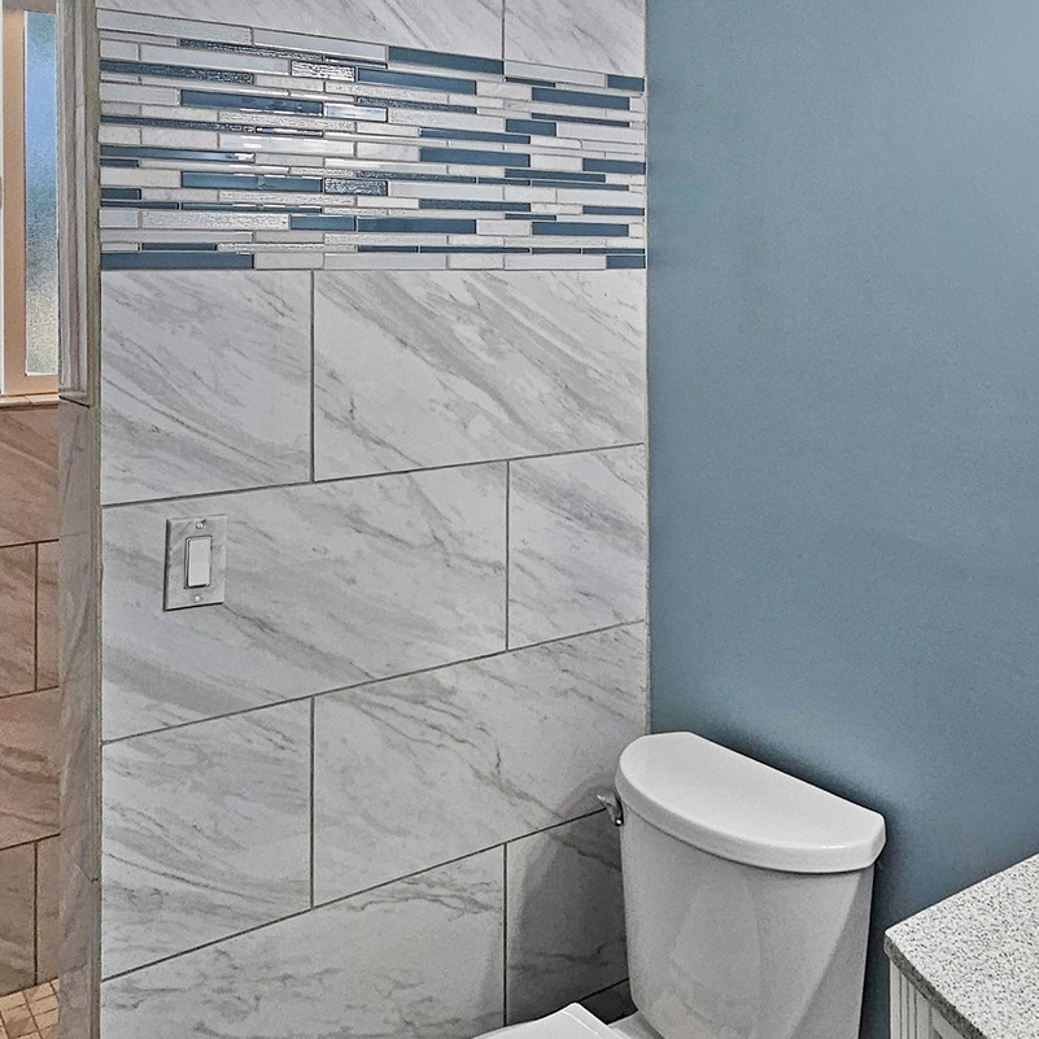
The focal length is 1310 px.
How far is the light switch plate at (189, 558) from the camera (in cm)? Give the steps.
Edge pixels: (193, 517), (192, 607)
True size: about 11.4 cm
Size in pixels = sqrt((193 - 192)^2 + (607 - 517)^2) = 90 px
Depth = focal length * true size / size in pixels = 1310 * 11.4 / 90 = 165.9 cm
